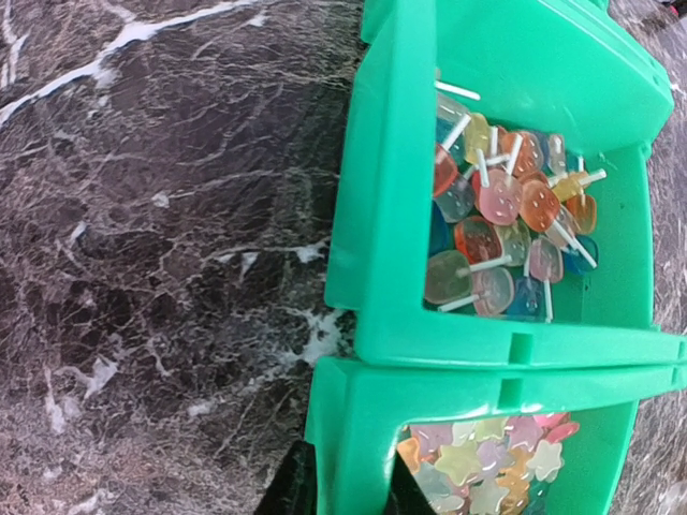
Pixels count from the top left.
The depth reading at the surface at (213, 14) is 13.9 cm.
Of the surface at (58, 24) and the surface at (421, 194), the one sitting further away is the surface at (58, 24).
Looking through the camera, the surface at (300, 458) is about 7.9 cm away.
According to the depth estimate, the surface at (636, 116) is 13.1 cm from the camera.
